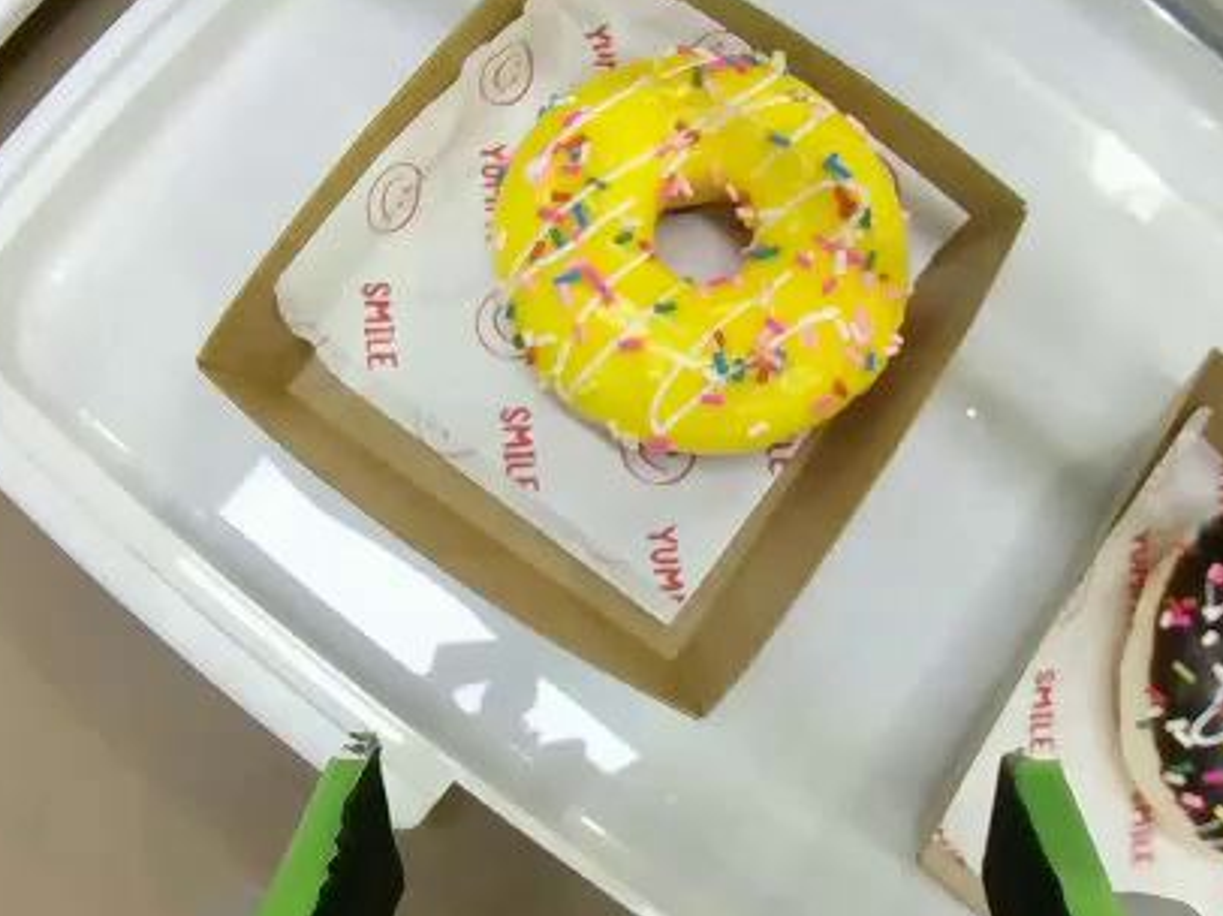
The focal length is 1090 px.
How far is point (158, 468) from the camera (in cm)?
23.2
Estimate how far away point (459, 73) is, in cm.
24.0
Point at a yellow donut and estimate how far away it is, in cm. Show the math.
Location: (727, 366)
Endpoints: (498, 250), (905, 250)
Span in the image = 905 − 498 = 407 px
True span ≈ 8.9 cm
Depth = focal length × true span / span in the image = 1090 × 8.9 / 407 = 23.8 cm
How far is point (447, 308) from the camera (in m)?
0.247
